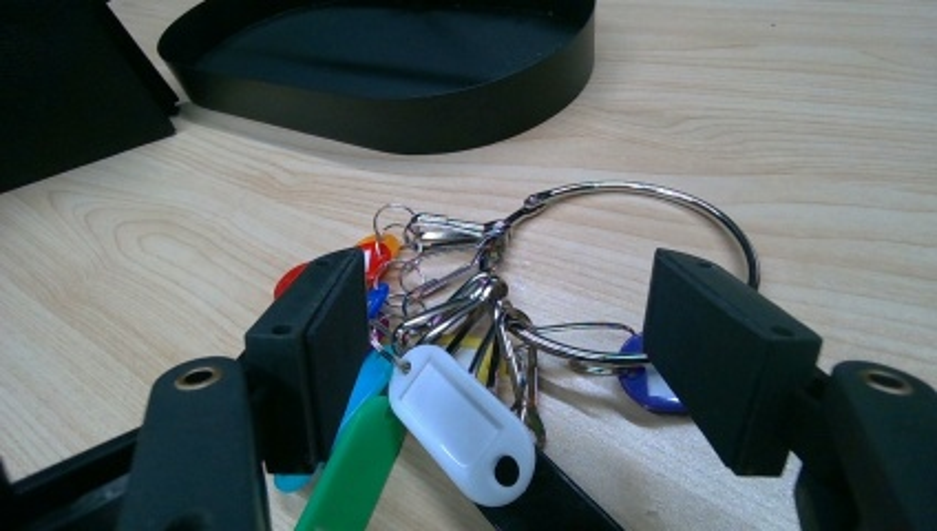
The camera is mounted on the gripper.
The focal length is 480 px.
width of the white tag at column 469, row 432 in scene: 20 mm
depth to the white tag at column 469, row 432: 115 mm
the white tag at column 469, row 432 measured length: 43 mm
